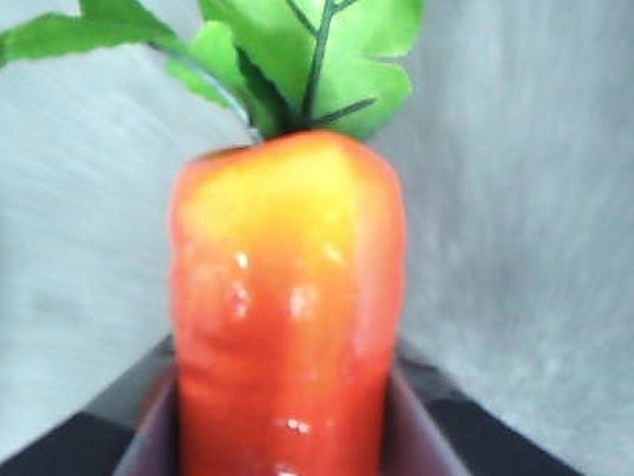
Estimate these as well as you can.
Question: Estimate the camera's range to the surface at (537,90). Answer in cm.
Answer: 15.8 centimetres

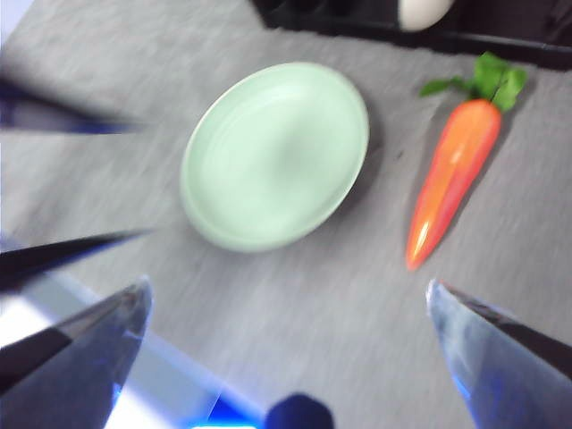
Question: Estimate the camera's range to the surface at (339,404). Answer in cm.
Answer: 32.0 centimetres

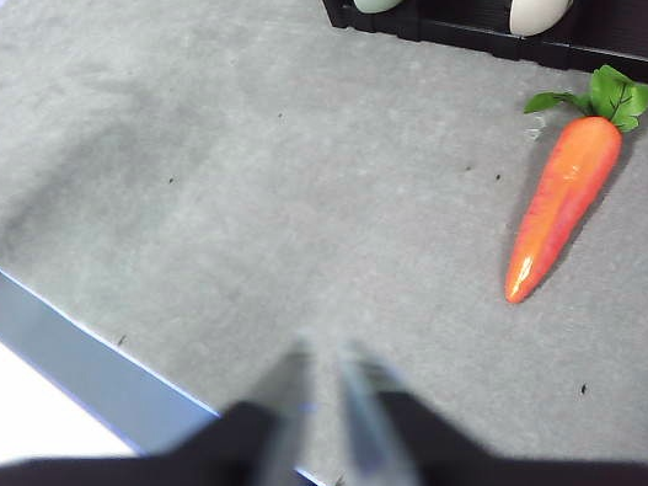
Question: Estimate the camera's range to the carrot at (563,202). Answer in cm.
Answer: 36.8 centimetres

